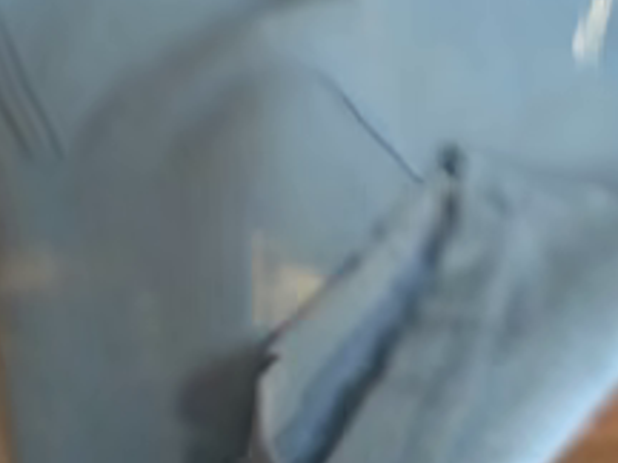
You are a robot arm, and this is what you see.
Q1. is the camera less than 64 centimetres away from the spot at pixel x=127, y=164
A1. Yep.

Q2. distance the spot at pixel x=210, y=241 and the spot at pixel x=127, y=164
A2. The distance is about 3.6 centimetres.

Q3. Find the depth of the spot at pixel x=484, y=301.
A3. That's 32.4 centimetres.

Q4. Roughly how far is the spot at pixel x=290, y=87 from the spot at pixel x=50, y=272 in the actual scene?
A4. They're about 9.8 centimetres apart.

